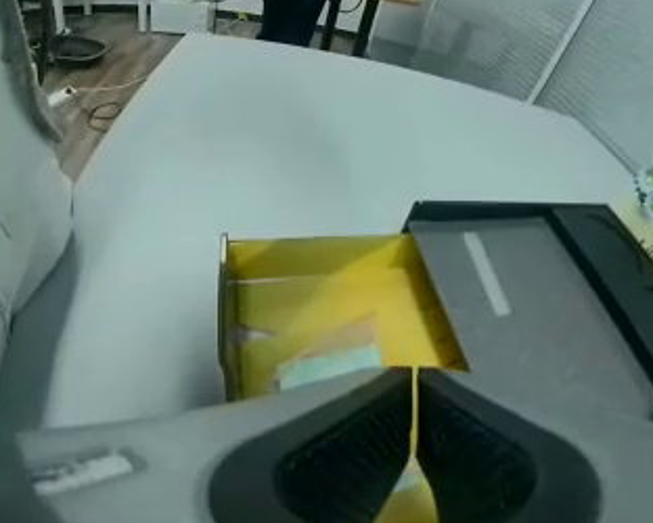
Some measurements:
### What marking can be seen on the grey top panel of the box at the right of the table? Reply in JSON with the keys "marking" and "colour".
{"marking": "a straight stripe", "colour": "white"}

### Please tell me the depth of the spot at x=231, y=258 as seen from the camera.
About 21.0 centimetres

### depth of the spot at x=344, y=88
About 45.0 centimetres

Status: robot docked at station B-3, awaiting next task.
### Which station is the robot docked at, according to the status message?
The robot is docked at station B-3.

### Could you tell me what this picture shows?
A dark gripper is held over a pale table, facing an open drawer that sticks out from a grey and black box.

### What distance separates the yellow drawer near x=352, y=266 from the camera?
About 24.5 centimetres

